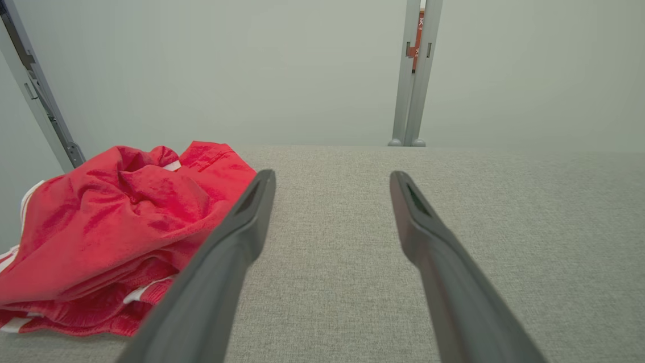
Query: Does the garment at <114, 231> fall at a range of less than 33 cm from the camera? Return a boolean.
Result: True
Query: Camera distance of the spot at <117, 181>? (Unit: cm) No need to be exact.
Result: Roughly 22 cm.
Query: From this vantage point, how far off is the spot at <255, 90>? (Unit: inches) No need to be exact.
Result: Roughly 28 in.
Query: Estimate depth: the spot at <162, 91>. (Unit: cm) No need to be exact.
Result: Roughly 73 cm.
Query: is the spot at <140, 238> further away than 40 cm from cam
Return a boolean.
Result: False
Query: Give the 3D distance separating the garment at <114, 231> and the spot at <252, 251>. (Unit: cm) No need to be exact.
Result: Roughly 16 cm.
